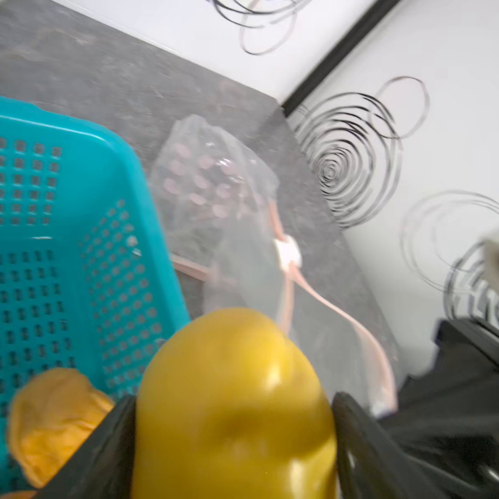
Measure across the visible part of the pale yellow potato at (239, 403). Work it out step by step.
True span ≈ 5.9 cm
Edges: (136, 403), (329, 403)
Span in the image = 329 − 136 = 193 px
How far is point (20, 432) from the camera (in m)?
0.167
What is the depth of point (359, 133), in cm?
69.3
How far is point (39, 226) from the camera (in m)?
0.240
